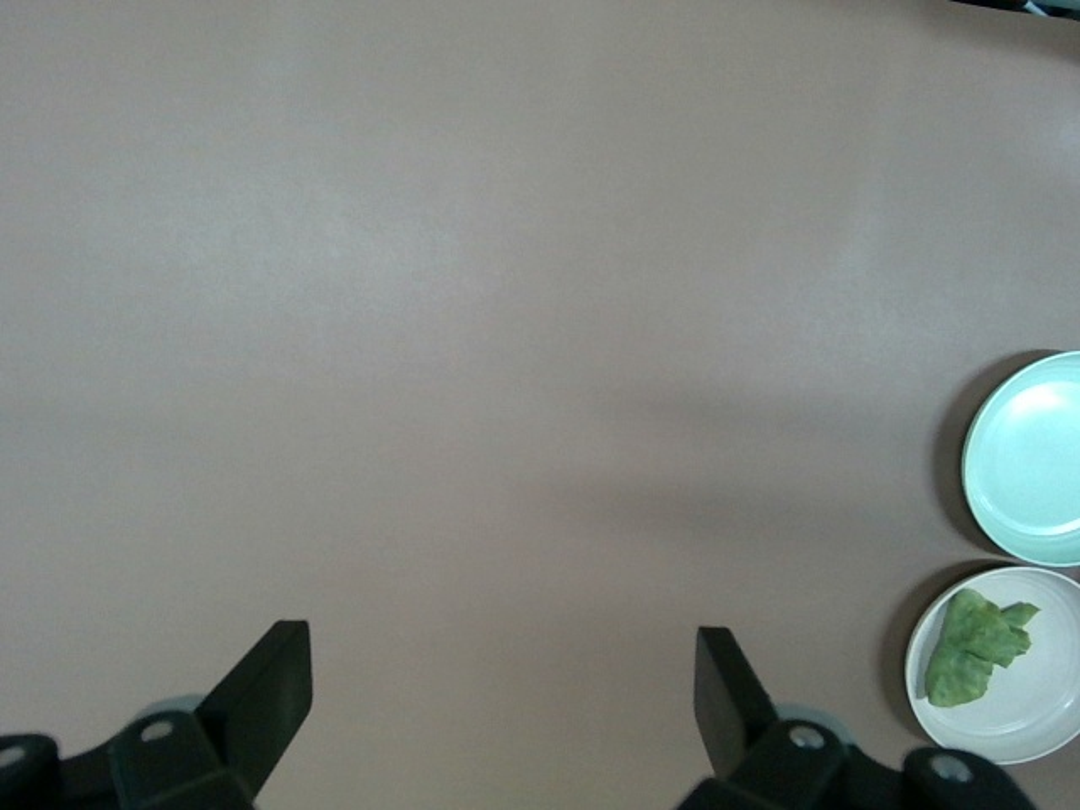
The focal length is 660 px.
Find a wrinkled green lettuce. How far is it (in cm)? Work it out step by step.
Position in the image: (984, 637)
Endpoints: (964, 702), (995, 604)
Apparent span = √((995 − 964)² + (702 − 604)²) = 103 px
Real span ≈ 9.7 cm
Depth = focal length × real span ÷ apparent span = 660 × 9.7 ÷ 103 = 62.2 cm
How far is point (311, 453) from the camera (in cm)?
59.3
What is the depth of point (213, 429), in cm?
58.8
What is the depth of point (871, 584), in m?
0.62
